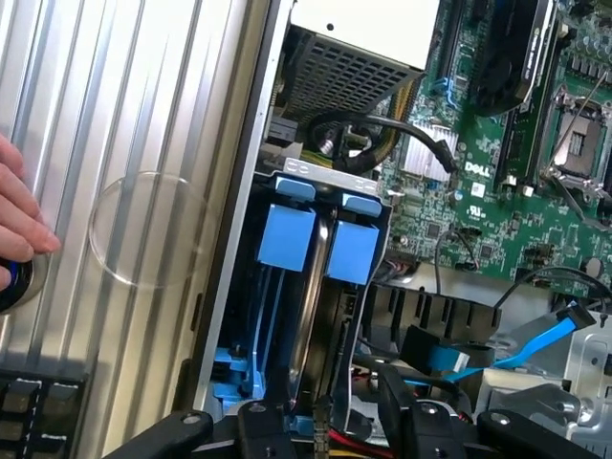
Point (157,113) is it farther from camera than point (443,313)?

yep

What's the distance from my viewpoint to point (532,59)?

271 mm

Point (532,59) from point (443,313), distance?

195 mm

